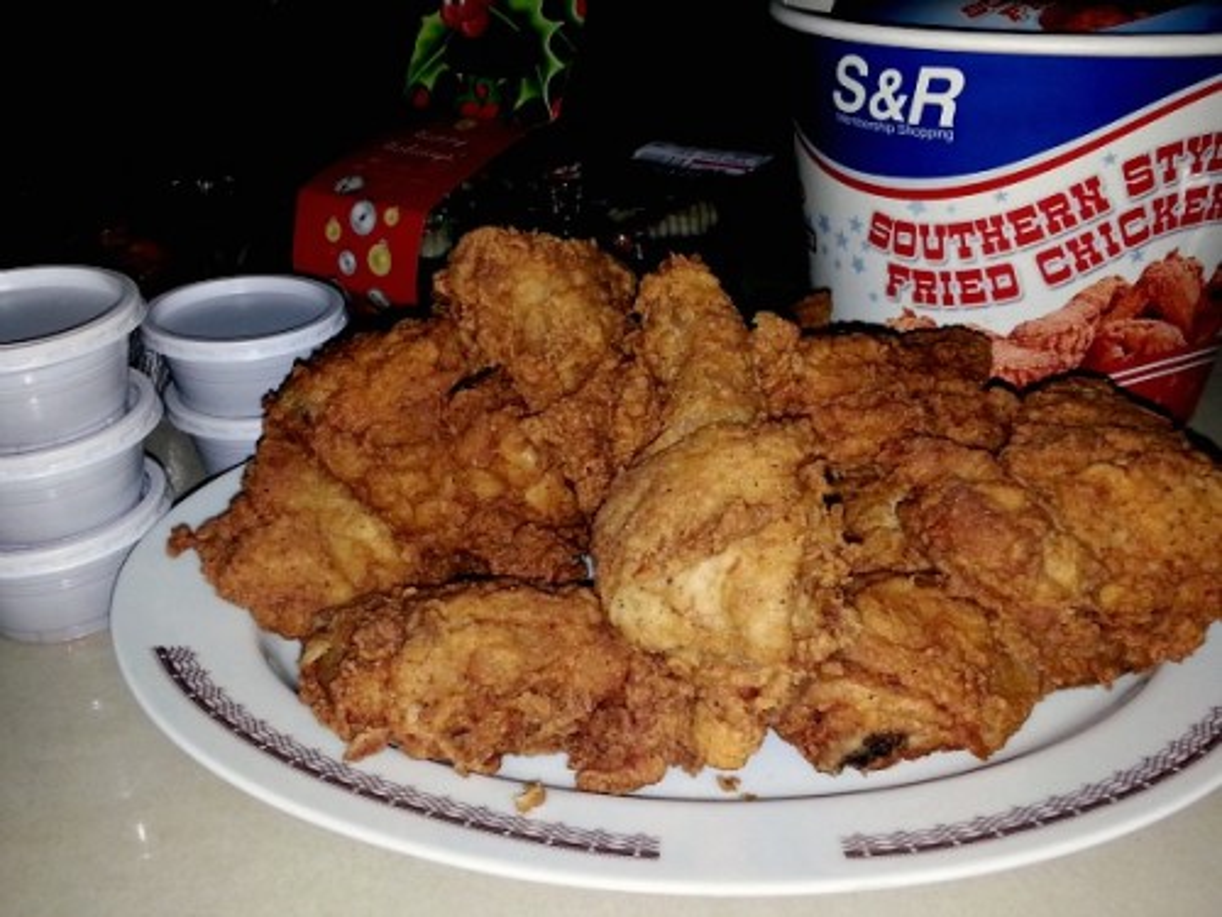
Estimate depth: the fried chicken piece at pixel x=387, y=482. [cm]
49.7 cm, roughly.

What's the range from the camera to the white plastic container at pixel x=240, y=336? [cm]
Roughly 58.0 cm.

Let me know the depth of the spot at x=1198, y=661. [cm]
46.0 cm or so.

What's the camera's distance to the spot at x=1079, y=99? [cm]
It's roughly 47.5 cm from the lens.

